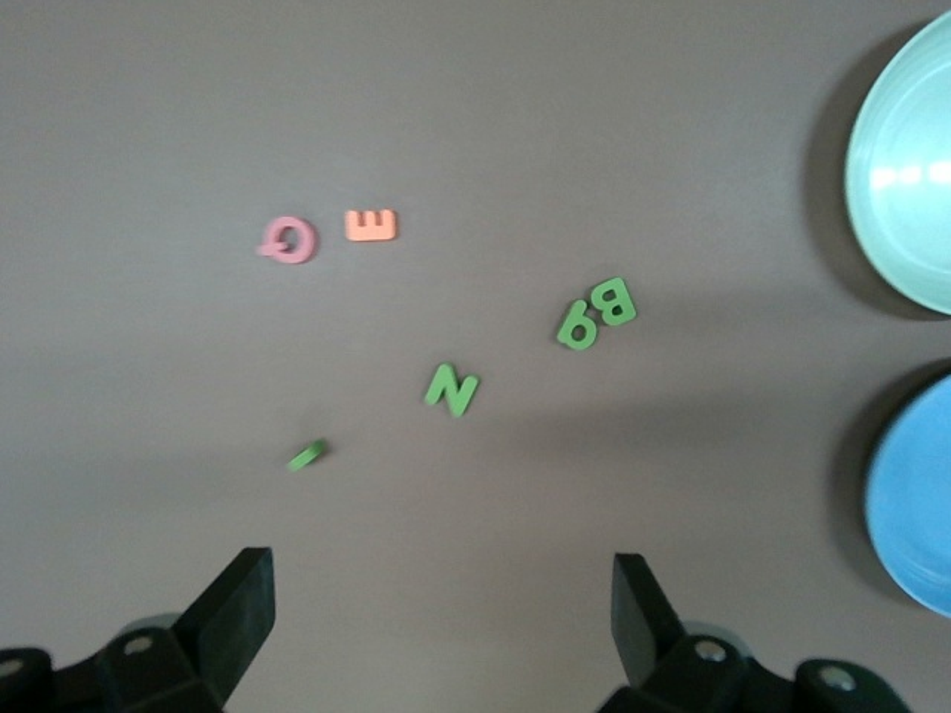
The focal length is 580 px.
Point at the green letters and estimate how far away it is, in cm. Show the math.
Position in the image: (453, 391)
Endpoints: (431, 380), (471, 399)
Apparent size = sqrt((471 - 431)^2 + (399 - 380)^2) = 44 px
Real size: about 3.2 cm
Depth = focal length * real size / apparent size = 580 * 3.2 / 44 = 42.2 cm
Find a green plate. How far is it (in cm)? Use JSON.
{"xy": [908, 165], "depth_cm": 38.1}
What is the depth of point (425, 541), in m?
0.441
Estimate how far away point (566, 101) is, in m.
0.386
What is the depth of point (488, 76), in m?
0.385
